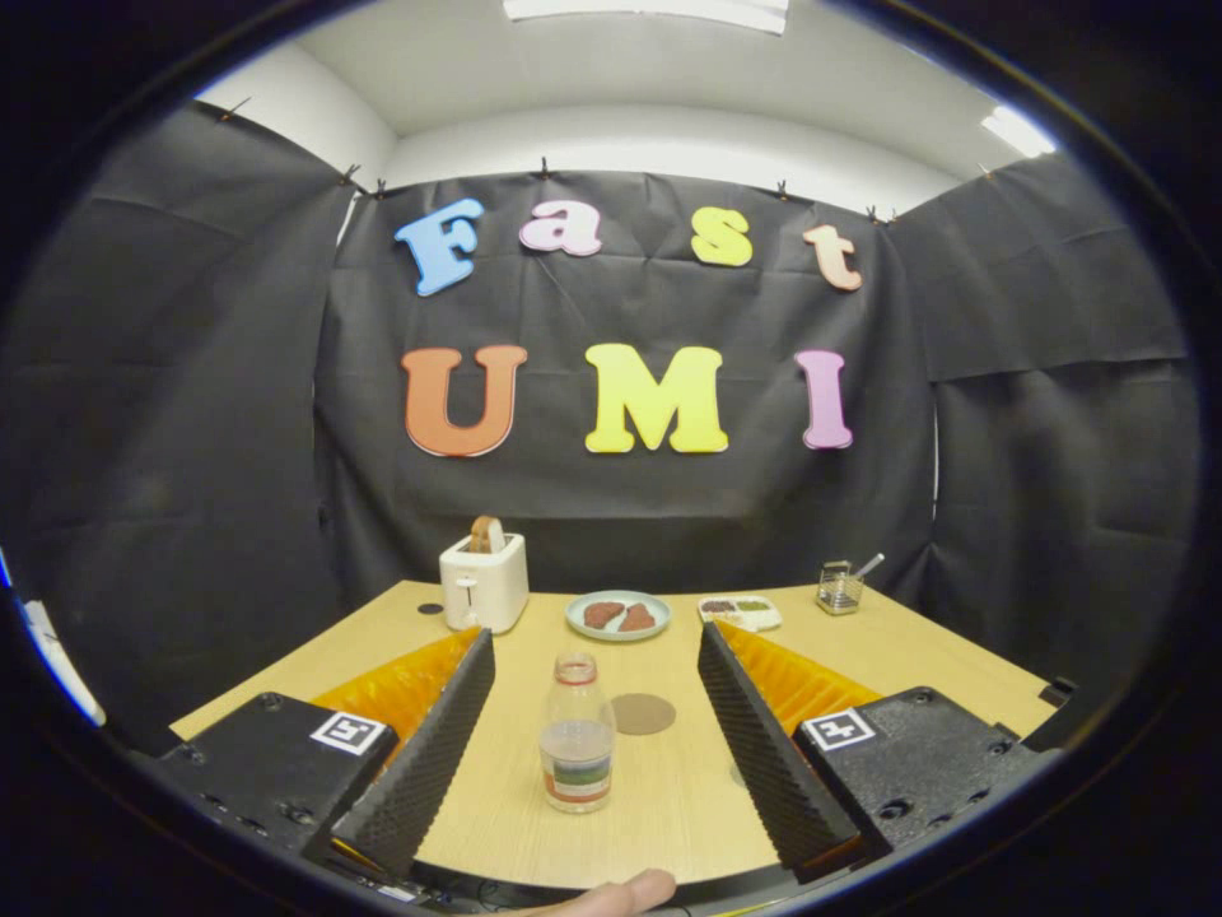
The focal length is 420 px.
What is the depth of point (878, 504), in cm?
100.6
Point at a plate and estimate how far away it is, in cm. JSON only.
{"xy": [623, 596], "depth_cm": 84.8}
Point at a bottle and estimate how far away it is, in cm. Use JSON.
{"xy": [577, 734], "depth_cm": 24.7}
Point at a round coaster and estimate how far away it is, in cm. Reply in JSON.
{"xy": [646, 711], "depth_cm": 44.9}
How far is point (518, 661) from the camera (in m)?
0.582
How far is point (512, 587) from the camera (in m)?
0.729
